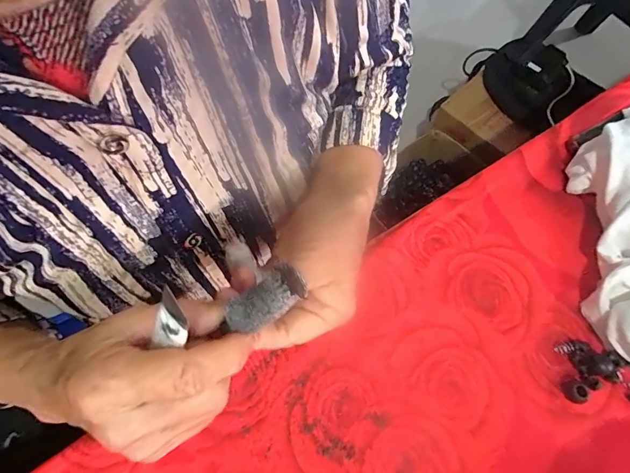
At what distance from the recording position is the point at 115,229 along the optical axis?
8.57 inches

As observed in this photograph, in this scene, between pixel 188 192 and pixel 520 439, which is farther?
pixel 520 439

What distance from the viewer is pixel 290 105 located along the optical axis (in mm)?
256

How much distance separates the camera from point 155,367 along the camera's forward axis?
174 mm

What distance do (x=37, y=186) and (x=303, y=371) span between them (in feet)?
0.65

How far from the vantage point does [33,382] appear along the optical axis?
0.20 m

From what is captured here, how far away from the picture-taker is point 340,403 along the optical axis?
0.885ft

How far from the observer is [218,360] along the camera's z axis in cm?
18.6

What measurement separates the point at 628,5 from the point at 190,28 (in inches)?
37.85

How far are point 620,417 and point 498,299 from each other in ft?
0.36

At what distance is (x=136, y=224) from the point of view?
0.22 m

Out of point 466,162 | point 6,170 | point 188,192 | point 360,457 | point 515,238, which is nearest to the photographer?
point 6,170

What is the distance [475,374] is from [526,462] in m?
0.06

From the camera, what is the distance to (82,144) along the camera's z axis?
0.17 m

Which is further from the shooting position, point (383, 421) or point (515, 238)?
point (515, 238)

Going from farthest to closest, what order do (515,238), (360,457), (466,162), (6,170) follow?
1. (466,162)
2. (515,238)
3. (360,457)
4. (6,170)

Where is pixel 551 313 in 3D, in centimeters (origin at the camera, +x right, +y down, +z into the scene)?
(18.4, 6.0, 29.6)

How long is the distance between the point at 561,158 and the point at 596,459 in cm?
24.7

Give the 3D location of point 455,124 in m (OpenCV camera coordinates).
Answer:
(0.273, -0.217, 0.742)

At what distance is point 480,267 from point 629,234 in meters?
0.11

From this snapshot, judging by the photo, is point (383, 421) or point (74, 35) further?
point (383, 421)

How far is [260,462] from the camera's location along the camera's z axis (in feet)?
0.82

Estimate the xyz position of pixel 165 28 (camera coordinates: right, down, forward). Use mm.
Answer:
(-66, -93, 170)
